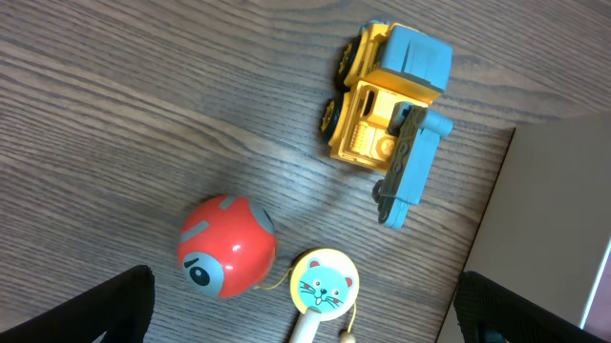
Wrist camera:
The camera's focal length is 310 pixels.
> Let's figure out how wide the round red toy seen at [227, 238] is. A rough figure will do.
Looks like 5 cm.
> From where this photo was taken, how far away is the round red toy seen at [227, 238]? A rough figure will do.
Estimated at 16 cm.
